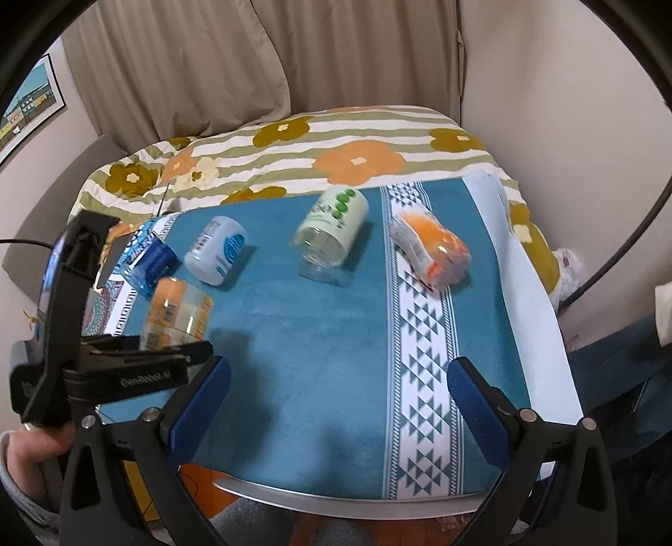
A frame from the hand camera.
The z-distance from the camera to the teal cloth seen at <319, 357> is 24.8 centimetres.
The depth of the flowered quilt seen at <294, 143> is 88.4 centimetres.
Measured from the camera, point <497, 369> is 20.6 centimetres away.
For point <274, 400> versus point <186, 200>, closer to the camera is point <274, 400>.
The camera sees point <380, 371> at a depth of 23.2 centimetres.
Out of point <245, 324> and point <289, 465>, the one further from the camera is point <245, 324>.
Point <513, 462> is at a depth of 4.6 centimetres.
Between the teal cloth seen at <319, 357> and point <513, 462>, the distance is 21.3 centimetres.
